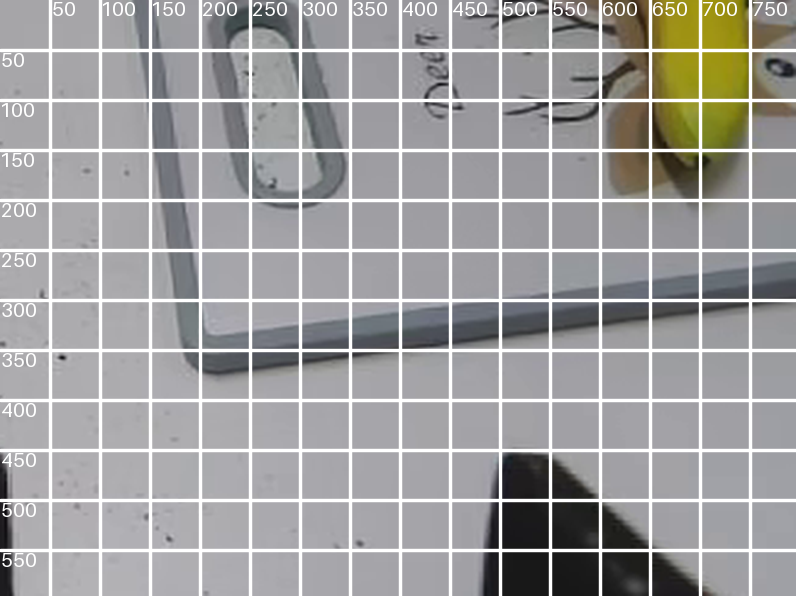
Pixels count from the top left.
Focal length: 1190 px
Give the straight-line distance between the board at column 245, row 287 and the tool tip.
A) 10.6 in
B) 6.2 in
A)
